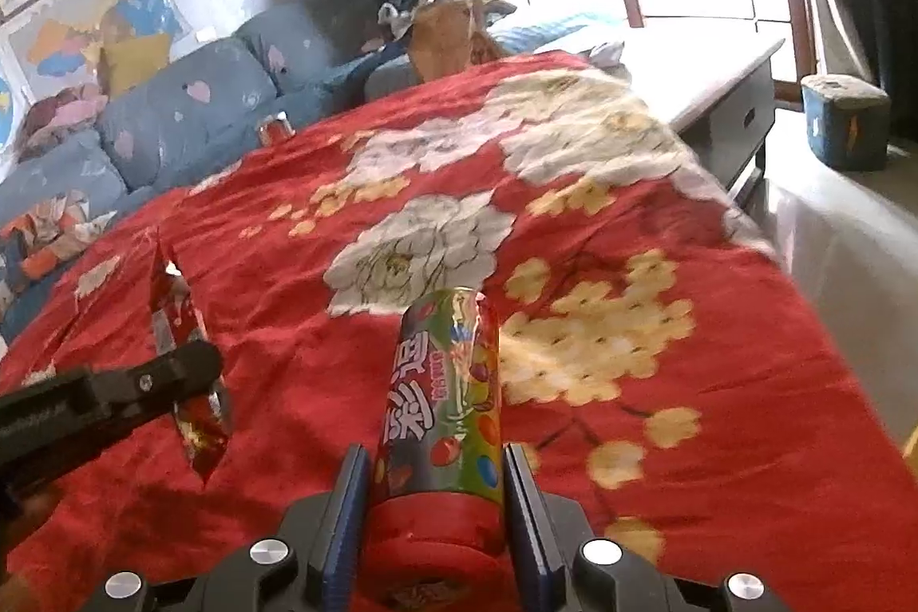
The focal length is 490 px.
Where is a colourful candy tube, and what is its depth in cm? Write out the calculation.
Pixel: (447, 388)
Edge pixels: (377, 448), (501, 452)
Size in pixels = √((501 − 377)² + (452 − 448)²) = 124 px
True size ≈ 2.9 cm
Depth = focal length × true size / size in pixels = 490 × 2.9 / 124 = 11.5 cm
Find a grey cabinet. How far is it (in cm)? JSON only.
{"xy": [718, 85], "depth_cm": 73.4}
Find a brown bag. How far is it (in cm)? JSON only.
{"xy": [447, 37], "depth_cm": 82.9}
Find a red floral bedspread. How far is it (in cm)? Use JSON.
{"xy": [678, 452], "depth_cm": 12.8}
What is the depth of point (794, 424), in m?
0.118
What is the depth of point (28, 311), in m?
1.393
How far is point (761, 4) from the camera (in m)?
1.311
